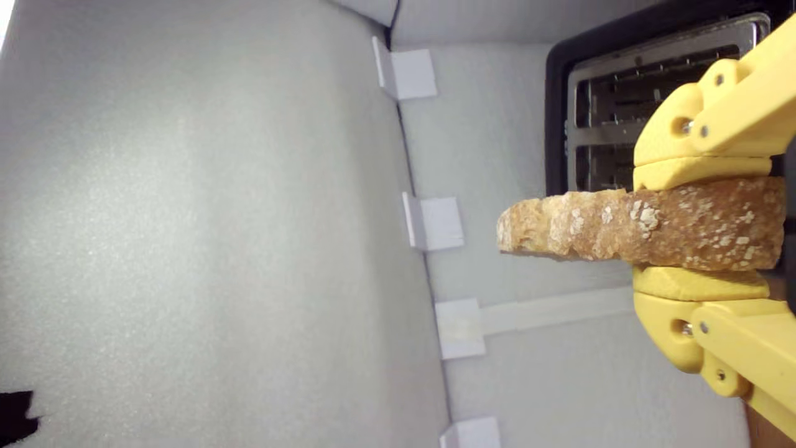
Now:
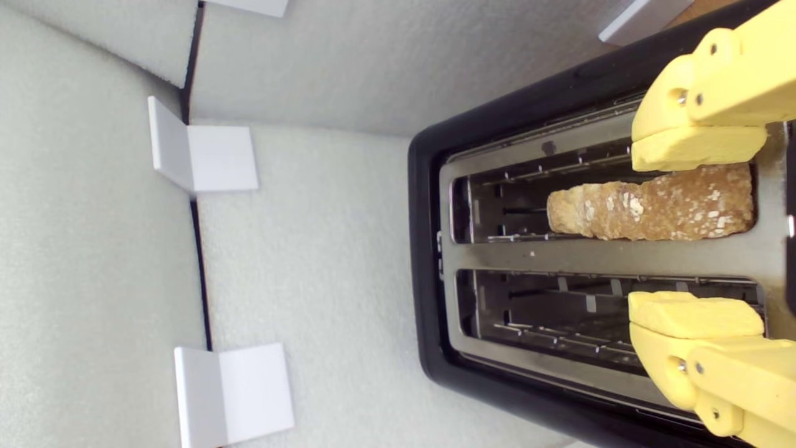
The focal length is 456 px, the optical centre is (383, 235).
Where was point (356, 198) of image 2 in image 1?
[505, 96]
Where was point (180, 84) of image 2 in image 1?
[388, 24]
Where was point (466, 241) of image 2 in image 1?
[585, 126]
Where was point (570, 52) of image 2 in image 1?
out of view
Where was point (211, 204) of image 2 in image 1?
[408, 107]
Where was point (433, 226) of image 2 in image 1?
[561, 117]
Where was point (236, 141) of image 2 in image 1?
[422, 61]
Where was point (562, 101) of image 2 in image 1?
[653, 30]
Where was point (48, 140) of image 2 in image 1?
[337, 76]
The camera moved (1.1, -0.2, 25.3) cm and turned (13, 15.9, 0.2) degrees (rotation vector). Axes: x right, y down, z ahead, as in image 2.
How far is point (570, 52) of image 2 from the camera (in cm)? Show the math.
Match in image 1: out of view, so can't triangulate
Depth ≈ 54.0 cm
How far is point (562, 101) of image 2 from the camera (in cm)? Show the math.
Match in image 1: (653, 30)
Lens distortion: small
With the camera's turn undone = (653, 30) rotated by (-13, -15.9, -0.2) degrees = (491, 159)
Disparity in x = 491 - 562 = -71 px
Pixels from centre = 491 - 383 = 108 px
Depth = (focal length * move right - pixels from centre * move ahead) / disparity = (456 * 1.1 - 108 * 25.3) / (-71) = (501.6 - 2732.4) / (-71) = -2230.8 / (-71) = 31.4 cm
